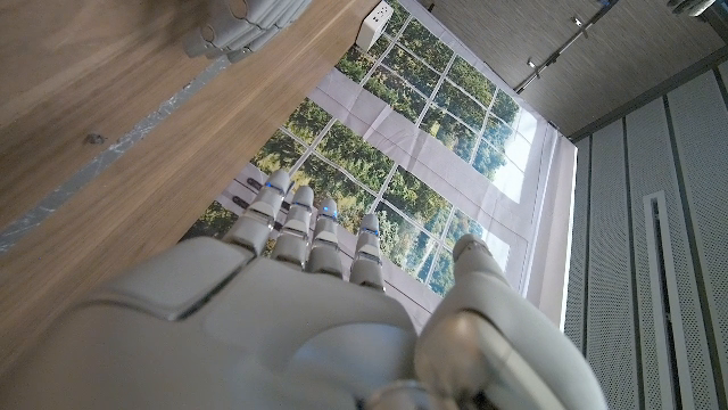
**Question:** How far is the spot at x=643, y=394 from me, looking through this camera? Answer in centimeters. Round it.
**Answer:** about 98 centimeters

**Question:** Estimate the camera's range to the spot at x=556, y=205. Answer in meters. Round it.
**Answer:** about 0.86 meters

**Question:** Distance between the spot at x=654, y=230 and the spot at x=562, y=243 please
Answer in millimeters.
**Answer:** about 864 millimeters

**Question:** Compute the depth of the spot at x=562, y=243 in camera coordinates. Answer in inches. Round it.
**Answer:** about 32 inches

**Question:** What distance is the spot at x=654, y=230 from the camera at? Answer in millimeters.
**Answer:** about 1225 millimeters

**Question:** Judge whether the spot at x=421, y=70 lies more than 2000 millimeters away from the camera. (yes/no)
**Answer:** no

